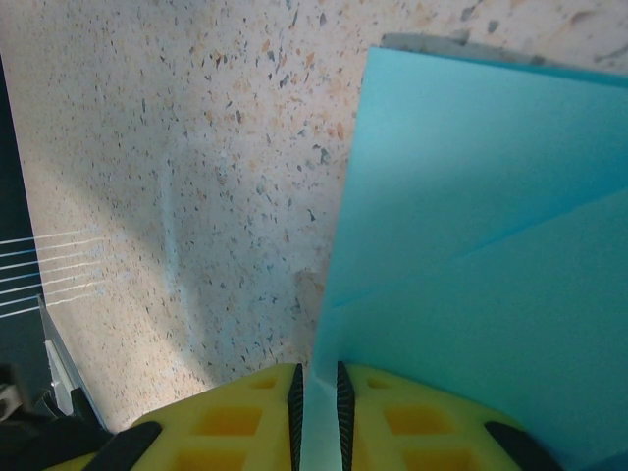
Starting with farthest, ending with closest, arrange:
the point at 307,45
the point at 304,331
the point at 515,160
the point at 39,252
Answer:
the point at 39,252
the point at 304,331
the point at 307,45
the point at 515,160

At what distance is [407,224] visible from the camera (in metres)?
0.07

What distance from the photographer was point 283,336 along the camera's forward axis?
0.378 feet

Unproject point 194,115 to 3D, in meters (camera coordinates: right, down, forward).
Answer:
(-0.041, -0.042, 0.130)

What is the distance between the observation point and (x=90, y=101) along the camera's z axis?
0.694 feet

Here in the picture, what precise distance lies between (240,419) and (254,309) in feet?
0.18

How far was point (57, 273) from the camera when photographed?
0.40 meters

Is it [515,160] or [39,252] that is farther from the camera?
[39,252]

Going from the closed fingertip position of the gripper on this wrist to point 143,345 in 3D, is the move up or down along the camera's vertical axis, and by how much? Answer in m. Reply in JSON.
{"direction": "down", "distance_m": 0.027}

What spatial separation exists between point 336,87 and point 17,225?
58.7 cm

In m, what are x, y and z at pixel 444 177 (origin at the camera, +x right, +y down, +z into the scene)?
(0.022, -0.011, 0.066)

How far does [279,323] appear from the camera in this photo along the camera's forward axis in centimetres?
11.5

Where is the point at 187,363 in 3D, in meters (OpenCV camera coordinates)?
(-0.059, 0.057, 0.176)

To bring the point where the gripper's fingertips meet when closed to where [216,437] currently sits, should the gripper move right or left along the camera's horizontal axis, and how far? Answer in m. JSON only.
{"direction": "left", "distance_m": 0.017}

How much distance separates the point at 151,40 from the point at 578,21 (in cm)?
14.2

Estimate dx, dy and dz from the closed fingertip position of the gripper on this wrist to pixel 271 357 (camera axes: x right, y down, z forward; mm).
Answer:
(-15, 3, 29)

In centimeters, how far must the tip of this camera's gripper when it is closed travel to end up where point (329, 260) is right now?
3.0

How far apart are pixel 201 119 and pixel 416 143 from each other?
8.3cm

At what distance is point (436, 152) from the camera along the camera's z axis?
0.07 m

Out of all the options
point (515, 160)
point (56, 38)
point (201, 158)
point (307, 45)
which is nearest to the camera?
point (515, 160)

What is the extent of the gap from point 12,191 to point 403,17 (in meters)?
0.59

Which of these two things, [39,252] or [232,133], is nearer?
[232,133]

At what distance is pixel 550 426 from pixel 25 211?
0.62 metres

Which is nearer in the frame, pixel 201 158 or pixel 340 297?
pixel 340 297

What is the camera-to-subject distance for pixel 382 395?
2.80 inches

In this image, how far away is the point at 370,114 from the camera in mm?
75

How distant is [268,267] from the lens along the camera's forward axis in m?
0.11
